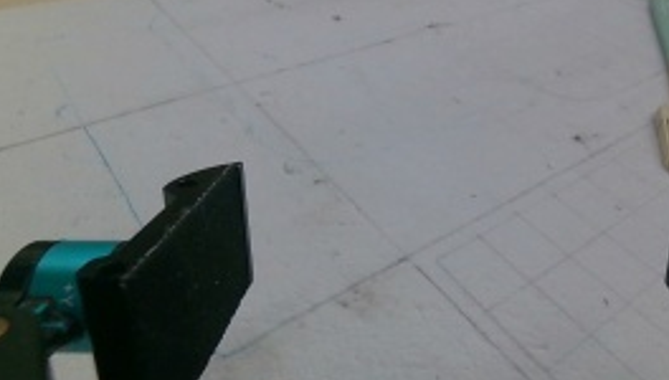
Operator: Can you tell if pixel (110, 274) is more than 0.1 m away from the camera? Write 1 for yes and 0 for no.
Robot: 0
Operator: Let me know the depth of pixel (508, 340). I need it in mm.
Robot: Depth: 153 mm.
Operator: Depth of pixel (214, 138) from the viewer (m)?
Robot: Pixel (214, 138) sits about 0.22 m away.
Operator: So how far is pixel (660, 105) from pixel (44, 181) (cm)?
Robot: Roughly 26 cm in a straight line.
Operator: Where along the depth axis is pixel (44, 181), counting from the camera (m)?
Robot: Its depth is about 0.20 m.
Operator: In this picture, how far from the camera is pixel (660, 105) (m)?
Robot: It's roughly 0.25 m from the lens.
